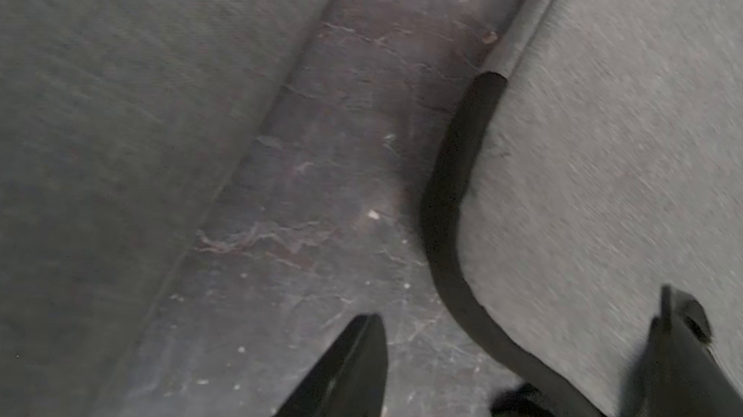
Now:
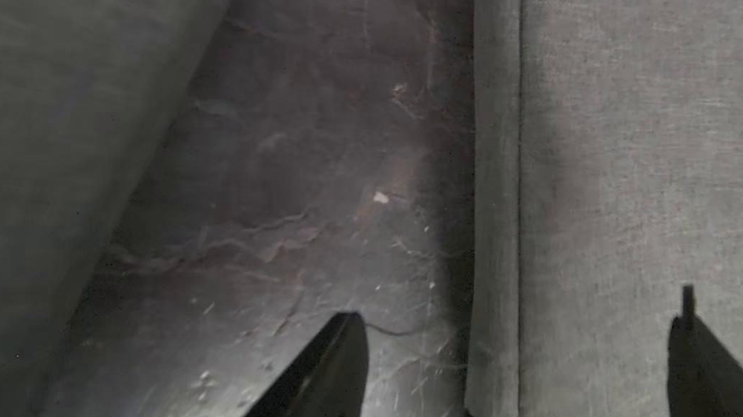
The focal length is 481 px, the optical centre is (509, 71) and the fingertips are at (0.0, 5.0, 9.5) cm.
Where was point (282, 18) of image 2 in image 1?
[316, 85]
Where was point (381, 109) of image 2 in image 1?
[377, 150]
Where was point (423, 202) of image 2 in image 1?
[403, 221]
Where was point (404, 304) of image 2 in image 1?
[386, 298]
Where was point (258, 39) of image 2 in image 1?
[300, 98]
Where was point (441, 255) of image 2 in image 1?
[414, 263]
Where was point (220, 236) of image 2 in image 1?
[264, 231]
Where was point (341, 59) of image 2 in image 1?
[352, 114]
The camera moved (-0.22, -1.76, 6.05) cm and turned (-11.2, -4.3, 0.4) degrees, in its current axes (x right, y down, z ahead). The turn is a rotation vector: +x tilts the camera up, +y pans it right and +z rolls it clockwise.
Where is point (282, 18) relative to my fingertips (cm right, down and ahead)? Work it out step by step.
Same point in image 1: (316, 85)
Lens distortion: small
With the camera's turn undone = (316, 85) rotated by (11.2, 4.3, -0.4) degrees = (354, -8)
Disparity in x = 354 - 282 = 72 px
Pixels from centre = 354 - 509 = -155 px
Depth = (focal length * move right - pixels from centre * move ahead) / disparity = (481 * (-0.22) - (-155) * 6.05) / 72 = (-105.82 - (-937.75)) / 72 = 831.93 / 72 = 11.6 cm
Right of the camera = (x - centre x) * depth / focal length = (282 - 509) * 11.6 / 481 = -5.5 cm
Down from the camera = (y - centre y) * depth / focal length = (18 - 71) * 11.6 / 481 = -1.3 cm
Offset = (right, down, depth) - fingertips = (-5.5, -1.3, 11.6) - (0.0, 5.0, 9.5) = (-5.5, -6.3, 2.1) cm
Between the fingers? no
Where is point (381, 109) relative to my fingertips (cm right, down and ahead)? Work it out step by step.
Same point in image 1: (377, 150)
Lens distortion: small
With the camera's turn undone = (377, 150) rotated by (11.2, 4.3, -0.4) degrees = (417, 55)
Disparity in y = 55 - 109 = -54 px
Pixels from centre = 55 - 71 = -16 px
Depth = (focal length * move down - pixels from centre * move ahead) / disparity = (481 * (-1.76) - (-16) * 6.05) / (-54) = (-846.56 - (-96.8)) / (-54) = -749.76 / (-54) = 13.9 cm
Right of the camera = (x - centre x) * depth / focal length = (381 - 509) * 13.9 / 481 = -3.7 cm
Down from the camera = (y - centre y) * depth / focal length = (109 - 71) * 13.9 / 481 = 1.1 cm
Offset = (right, down, depth) - fingertips = (-3.7, 1.1, 13.9) - (0.0, 5.0, 9.5) = (-3.7, -3.9, 4.4) cm
Between the fingers? no
